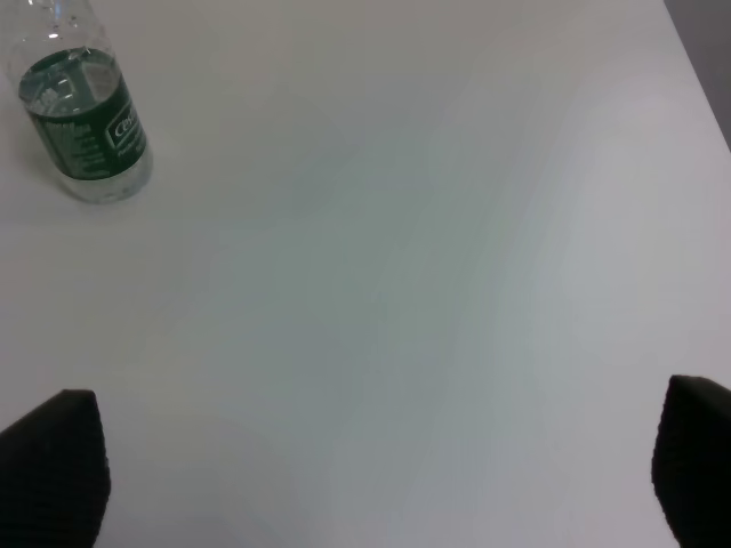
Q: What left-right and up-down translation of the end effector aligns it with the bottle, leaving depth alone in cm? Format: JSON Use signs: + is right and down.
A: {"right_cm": -16.5, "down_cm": -4.2}
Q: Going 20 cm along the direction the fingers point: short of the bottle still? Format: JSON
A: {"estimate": true}
